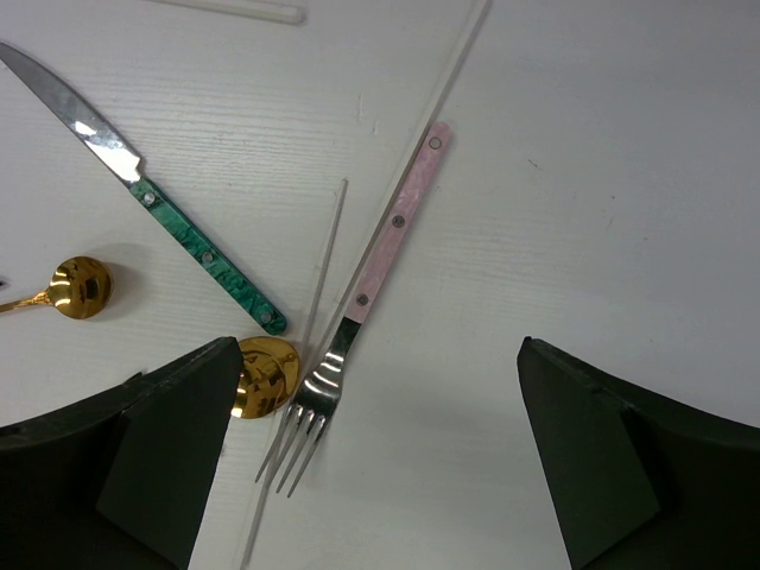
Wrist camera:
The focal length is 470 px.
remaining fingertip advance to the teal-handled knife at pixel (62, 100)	6.6 inches
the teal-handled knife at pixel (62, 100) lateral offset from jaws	7.0 inches to the left
